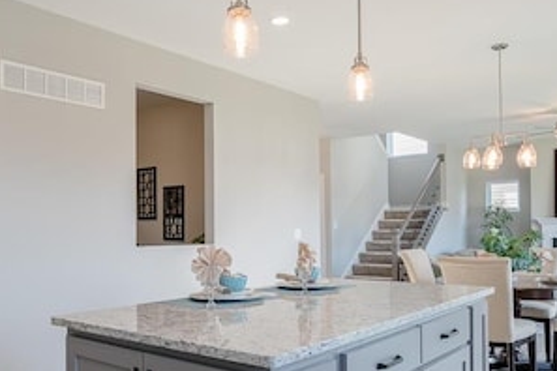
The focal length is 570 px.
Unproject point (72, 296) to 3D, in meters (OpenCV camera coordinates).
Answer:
(-1.44, 0.78, 3.85)

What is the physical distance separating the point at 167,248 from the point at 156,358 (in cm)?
305

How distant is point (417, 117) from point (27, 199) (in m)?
5.40

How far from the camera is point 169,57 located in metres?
4.72

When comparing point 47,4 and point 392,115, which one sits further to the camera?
point 392,115

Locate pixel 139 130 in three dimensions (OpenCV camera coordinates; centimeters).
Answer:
(-163, -63, 662)

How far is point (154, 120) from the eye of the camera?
6.47 metres

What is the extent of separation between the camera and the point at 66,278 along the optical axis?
382 centimetres

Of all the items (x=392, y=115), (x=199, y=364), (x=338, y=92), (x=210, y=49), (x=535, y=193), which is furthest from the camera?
(x=535, y=193)

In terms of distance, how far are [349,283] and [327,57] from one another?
2.58 metres

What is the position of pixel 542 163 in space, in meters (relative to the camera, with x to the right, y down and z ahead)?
(4.29, -0.32, 9.52)

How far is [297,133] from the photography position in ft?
20.3

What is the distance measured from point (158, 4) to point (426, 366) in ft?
9.32

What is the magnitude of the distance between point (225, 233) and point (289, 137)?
1.46 meters

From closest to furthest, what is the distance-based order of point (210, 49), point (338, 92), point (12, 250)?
1. point (12, 250)
2. point (210, 49)
3. point (338, 92)

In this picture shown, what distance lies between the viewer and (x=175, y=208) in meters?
6.17

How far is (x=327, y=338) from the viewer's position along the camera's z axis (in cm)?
154

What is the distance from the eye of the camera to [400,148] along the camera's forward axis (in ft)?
43.2

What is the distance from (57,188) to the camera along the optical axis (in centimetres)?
380

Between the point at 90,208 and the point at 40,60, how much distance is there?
1.06 meters

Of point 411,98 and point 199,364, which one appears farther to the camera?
point 411,98

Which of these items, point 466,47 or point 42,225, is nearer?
point 42,225

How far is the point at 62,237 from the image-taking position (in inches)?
151
